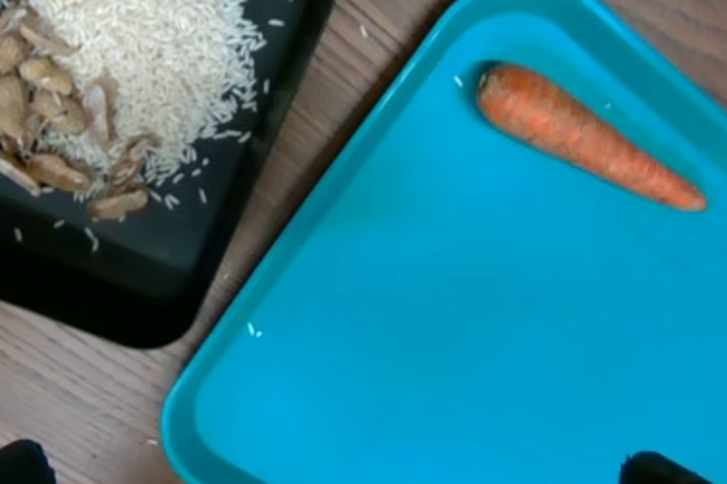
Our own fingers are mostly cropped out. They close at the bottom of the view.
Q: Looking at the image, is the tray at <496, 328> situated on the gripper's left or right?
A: right
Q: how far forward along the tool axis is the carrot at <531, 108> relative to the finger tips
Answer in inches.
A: 7.8
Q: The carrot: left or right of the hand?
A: right
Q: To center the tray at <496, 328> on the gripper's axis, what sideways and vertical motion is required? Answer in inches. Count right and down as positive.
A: 3.3, 4.2
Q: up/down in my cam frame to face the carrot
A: up
